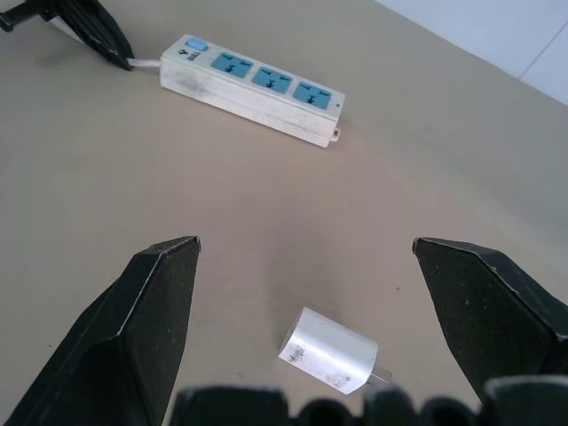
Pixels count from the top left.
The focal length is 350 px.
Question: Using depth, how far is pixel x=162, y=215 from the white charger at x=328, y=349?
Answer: 14 cm.

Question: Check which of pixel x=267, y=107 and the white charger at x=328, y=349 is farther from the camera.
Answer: Pixel x=267, y=107.

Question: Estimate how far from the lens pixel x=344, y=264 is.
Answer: 26 cm.

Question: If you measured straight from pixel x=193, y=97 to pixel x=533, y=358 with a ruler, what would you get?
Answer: 33 cm.

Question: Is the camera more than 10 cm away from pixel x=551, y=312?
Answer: No.

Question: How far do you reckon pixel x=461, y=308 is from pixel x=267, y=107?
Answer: 28 cm.

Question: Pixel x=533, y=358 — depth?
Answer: 6 cm.

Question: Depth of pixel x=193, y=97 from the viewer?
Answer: 34 cm.

